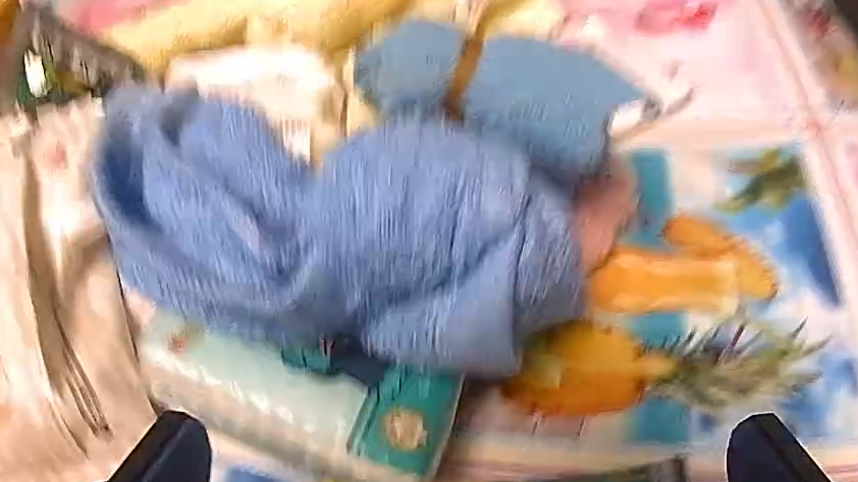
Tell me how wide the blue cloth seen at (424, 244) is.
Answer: 0.045 meters
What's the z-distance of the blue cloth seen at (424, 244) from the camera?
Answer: 0.130 meters
